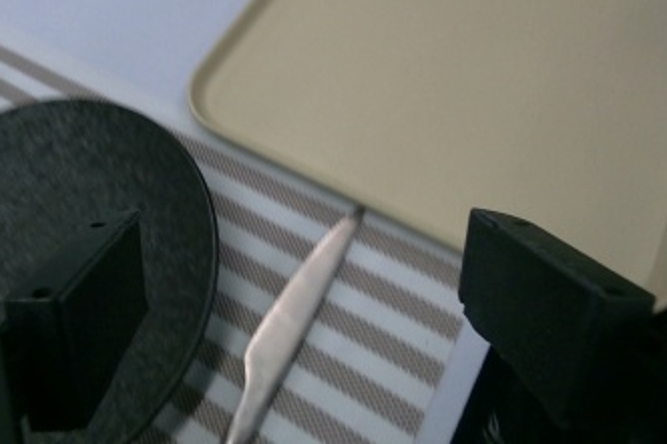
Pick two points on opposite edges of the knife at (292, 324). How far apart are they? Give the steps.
Actual size ≈ 2.1 cm
Edges: (268, 312), (307, 332)
Size in pixels = √((307 - 268)² + (332 - 312)²) = 44 px
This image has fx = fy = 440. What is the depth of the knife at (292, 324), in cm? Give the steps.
Depth = focal length · actual size / size in pixels = 440 · 2.1 / 44 = 21.0 cm
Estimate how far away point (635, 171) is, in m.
0.217
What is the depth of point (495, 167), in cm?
22.8
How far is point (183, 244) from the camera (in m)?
0.223
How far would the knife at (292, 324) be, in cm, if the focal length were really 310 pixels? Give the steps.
Depth = focal length · actual size / size in pixels = 310 · 2.1 / 44 = 14.8 cm
